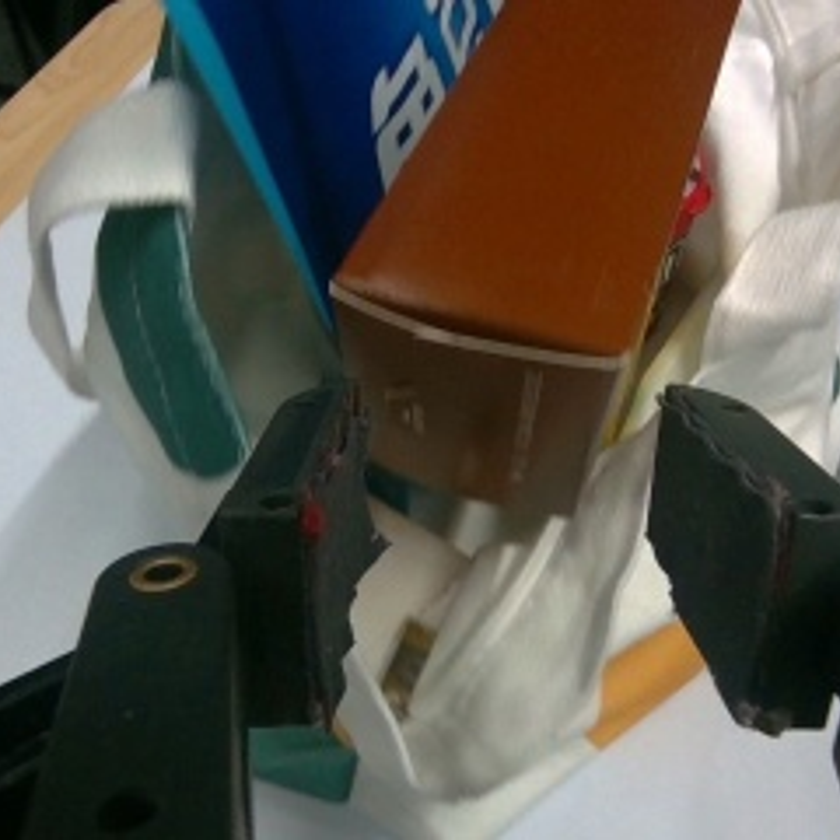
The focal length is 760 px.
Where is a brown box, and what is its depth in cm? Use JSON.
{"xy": [495, 285], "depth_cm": 11.9}
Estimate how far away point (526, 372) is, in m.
0.119
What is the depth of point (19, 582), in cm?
27.0
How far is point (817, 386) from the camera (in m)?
0.187
